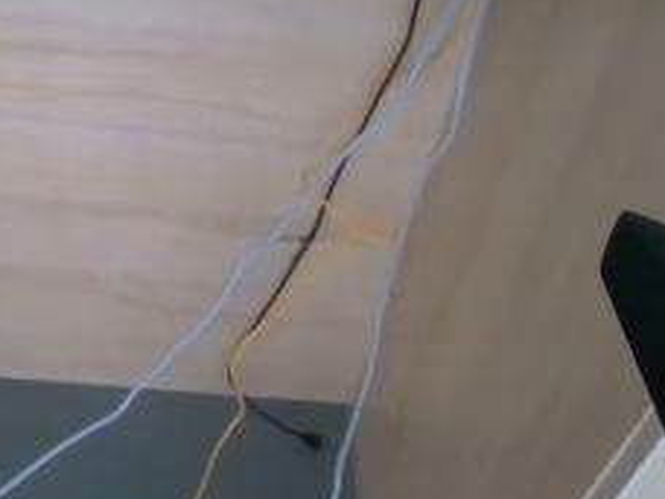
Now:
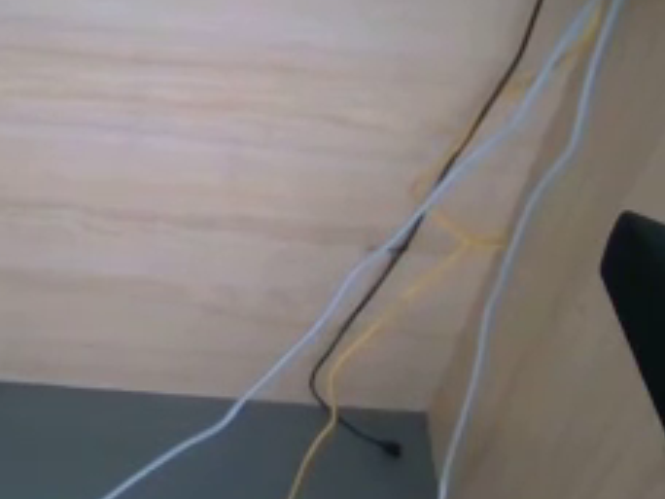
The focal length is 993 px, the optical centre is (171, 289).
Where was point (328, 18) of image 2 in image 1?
[213, 6]
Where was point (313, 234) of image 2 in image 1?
[218, 224]
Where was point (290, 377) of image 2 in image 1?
[198, 367]
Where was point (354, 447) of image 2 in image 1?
[272, 438]
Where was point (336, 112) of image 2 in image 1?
[230, 100]
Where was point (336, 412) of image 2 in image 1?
[247, 402]
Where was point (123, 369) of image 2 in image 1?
[43, 358]
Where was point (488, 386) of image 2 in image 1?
[392, 376]
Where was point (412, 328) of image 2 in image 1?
[324, 318]
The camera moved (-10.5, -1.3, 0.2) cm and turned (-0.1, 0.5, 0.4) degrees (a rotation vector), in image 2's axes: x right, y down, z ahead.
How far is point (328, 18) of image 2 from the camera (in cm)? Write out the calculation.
In image 1: (213, 6)
Lens distortion: small
Without the rotation = (213, 6) rotated by (0.1, -0.5, -0.4) degrees = (202, 4)
Parallax in x = 202 − 328 = -126 px
Pixels from centre = 202 − 171 = 31 px
Depth = (focal length × move right − pixels from centre × move ahead) / parallax = (993 × (-10.5) − 31 × 0.2) / (-126) = (-10426.5 − 6.2) / (-126) = -10432.7 / (-126) = 82.8 cm
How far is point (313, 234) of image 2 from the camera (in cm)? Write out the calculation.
In image 1: (218, 224)
Lens distortion: small
Without the rotation = (218, 224) rotated by (0.1, -0.5, -0.4) degrees = (209, 222)
Parallax in x = 209 − 313 = -104 px
Pixels from centre = 209 − 171 = 38 px
Depth = (focal length × move right − pixels from centre × move ahead) / parallax = (993 × (-10.5) − 38 × 0.2) / (-104) = (-10426.5 − 7.6) / (-104) = -10434.1 / (-104) = 100.3 cm
